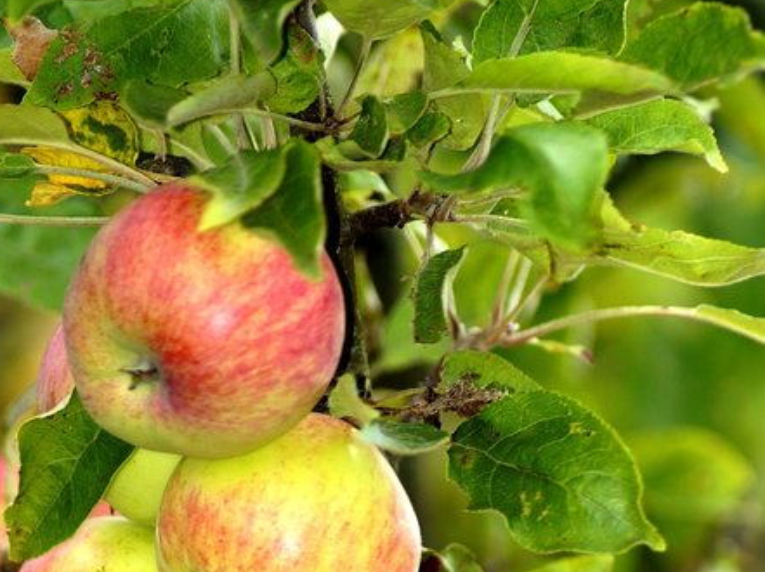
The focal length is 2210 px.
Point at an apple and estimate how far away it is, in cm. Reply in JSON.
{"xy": [198, 330], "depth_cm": 50.2}
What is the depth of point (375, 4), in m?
0.513
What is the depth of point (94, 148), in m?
0.533
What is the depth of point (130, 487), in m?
0.578
